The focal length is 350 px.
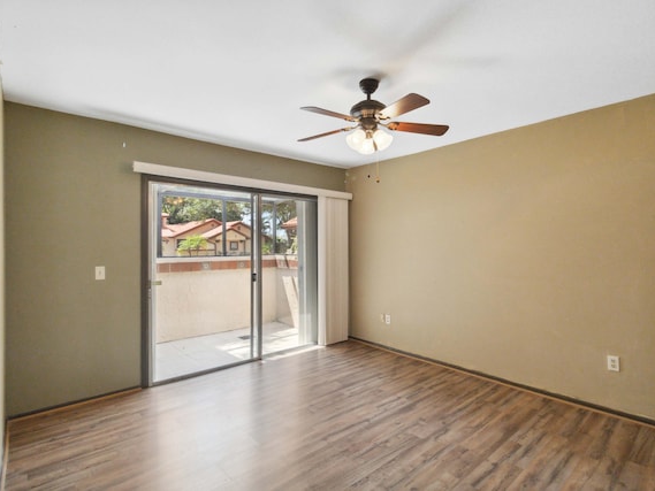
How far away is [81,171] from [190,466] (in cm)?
250

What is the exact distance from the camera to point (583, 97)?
265 centimetres

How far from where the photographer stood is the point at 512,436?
2.50 m

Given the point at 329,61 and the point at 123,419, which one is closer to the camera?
the point at 329,61

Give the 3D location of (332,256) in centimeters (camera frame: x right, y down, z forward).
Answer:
(6, 16, 472)

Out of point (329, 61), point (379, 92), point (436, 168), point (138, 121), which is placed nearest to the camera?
point (329, 61)

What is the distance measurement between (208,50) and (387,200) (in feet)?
9.72

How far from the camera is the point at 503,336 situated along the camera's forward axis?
11.3ft

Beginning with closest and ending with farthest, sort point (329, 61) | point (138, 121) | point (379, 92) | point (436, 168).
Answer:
point (329, 61), point (379, 92), point (138, 121), point (436, 168)

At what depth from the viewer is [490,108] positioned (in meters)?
2.86

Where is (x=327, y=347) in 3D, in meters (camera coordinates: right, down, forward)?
(0.00, 1.36, 4.59)

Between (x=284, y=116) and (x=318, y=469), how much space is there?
106 inches

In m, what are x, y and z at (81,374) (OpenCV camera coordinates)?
(-2.09, 1.09, 2.93)

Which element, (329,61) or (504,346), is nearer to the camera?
(329,61)

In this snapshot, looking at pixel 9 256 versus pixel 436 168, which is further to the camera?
pixel 436 168

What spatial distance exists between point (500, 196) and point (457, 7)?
2.19 meters

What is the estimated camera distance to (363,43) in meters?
1.95

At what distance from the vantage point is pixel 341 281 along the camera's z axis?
484 cm

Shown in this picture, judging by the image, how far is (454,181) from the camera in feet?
12.5

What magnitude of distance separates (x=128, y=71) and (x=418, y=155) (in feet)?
10.0

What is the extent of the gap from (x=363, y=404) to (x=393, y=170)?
9.20 ft

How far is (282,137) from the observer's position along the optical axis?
141 inches

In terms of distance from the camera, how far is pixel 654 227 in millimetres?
2598
